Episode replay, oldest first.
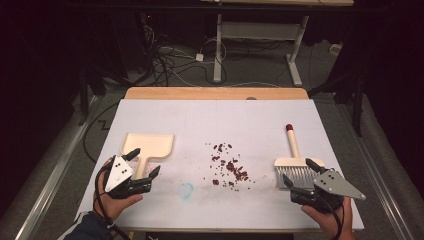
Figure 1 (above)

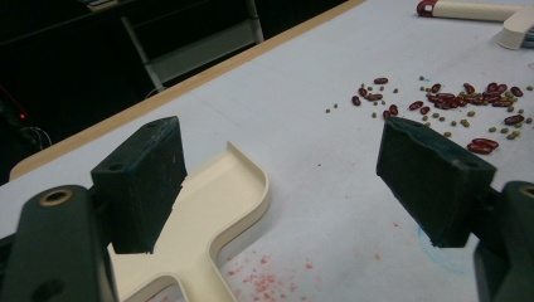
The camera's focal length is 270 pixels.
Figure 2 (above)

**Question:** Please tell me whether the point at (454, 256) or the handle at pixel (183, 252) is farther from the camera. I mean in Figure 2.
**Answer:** The handle at pixel (183, 252)

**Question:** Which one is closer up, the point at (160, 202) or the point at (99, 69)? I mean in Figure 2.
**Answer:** The point at (160, 202)

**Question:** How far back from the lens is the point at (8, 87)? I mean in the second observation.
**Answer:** 53.7 in

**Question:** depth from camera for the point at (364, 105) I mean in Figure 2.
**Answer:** 12.2 in

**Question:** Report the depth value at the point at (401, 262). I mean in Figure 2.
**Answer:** 6.9 in

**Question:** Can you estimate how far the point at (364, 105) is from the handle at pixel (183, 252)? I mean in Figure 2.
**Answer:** 9.4 in

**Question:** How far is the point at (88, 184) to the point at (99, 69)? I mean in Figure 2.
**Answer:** 57.8 in

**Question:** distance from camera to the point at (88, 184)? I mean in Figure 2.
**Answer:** 12.1 in

